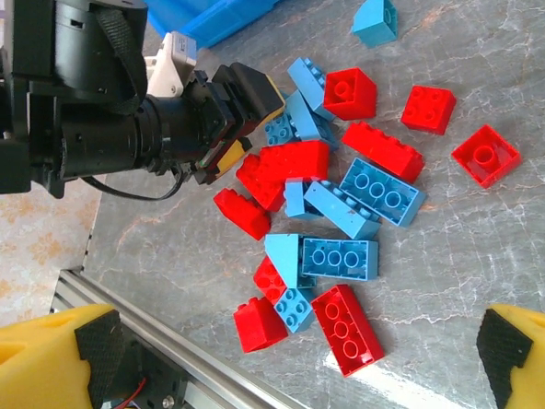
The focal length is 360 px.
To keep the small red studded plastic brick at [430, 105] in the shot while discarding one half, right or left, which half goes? left
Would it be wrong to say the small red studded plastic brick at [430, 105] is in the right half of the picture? no
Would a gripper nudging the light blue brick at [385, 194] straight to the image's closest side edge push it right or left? right
